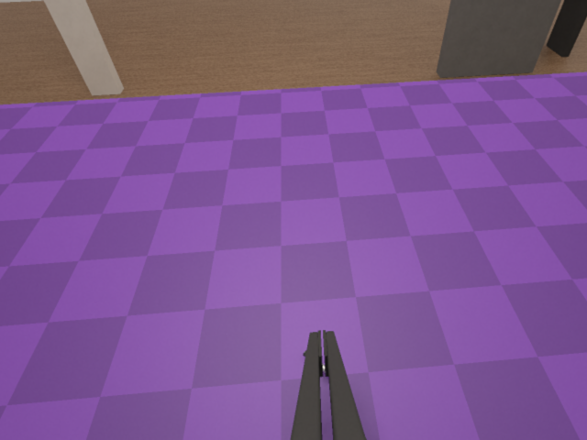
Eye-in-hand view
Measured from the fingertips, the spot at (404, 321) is 57 mm away.
